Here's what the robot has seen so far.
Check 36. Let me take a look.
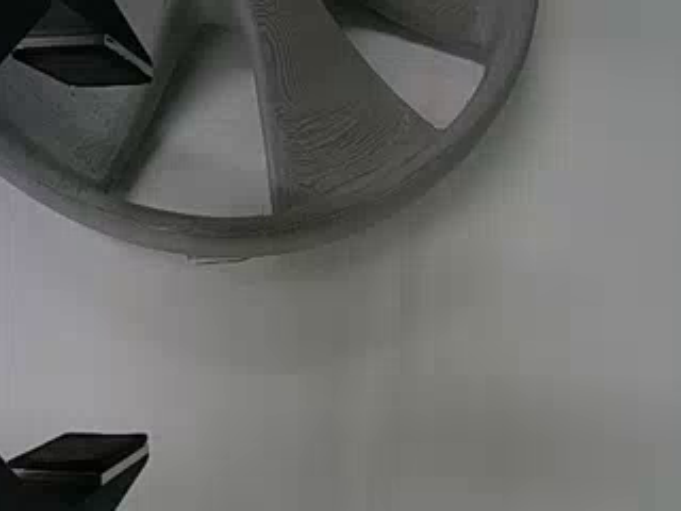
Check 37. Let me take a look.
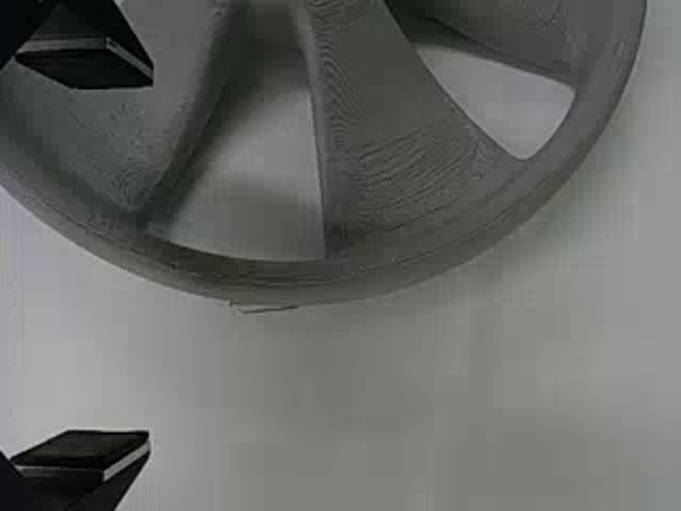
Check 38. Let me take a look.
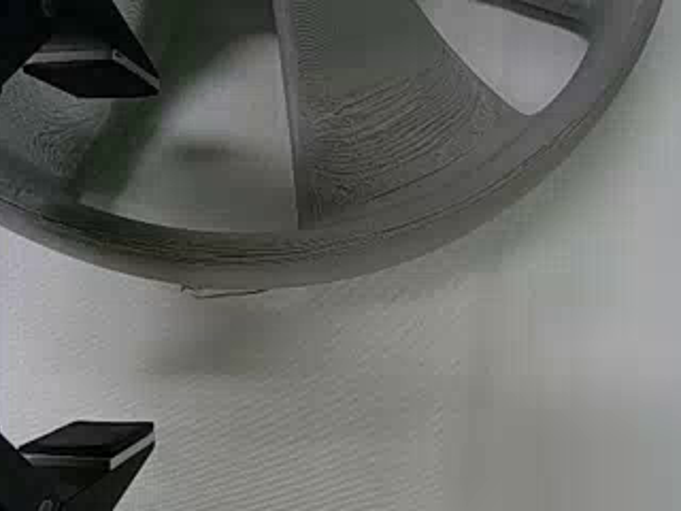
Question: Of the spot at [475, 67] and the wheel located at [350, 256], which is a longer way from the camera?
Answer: the spot at [475, 67]

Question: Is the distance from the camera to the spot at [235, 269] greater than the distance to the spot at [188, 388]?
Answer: no

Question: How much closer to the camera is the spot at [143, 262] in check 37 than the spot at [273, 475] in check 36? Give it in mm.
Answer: 62 mm

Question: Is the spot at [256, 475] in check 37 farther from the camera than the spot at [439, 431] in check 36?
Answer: no

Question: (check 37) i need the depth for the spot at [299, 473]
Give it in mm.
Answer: 199 mm

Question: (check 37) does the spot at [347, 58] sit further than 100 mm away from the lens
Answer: yes

